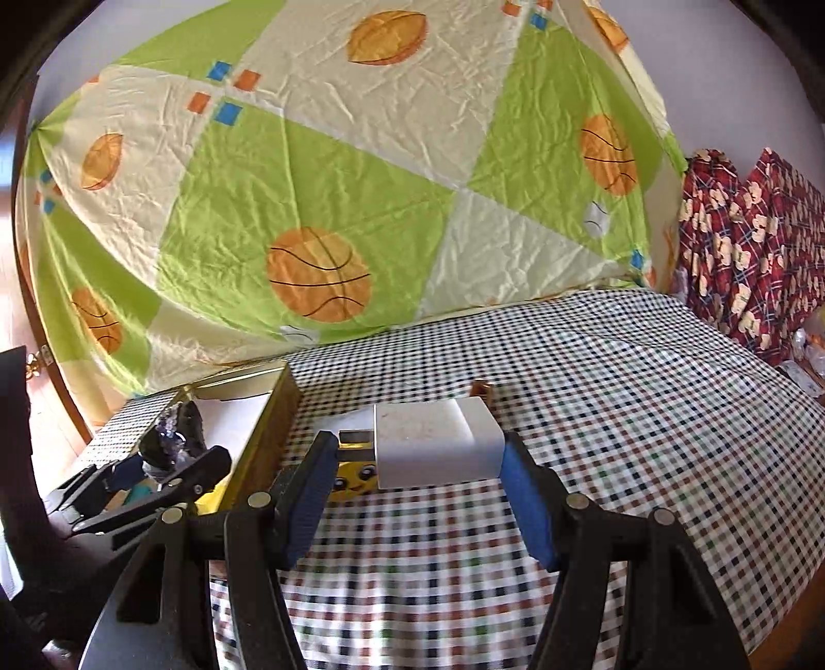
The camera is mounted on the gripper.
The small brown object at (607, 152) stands 32.9 cm high.
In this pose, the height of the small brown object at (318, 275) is 19.2 cm.
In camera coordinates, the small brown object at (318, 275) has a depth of 45.3 cm.
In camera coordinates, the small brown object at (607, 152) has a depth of 40.6 cm.
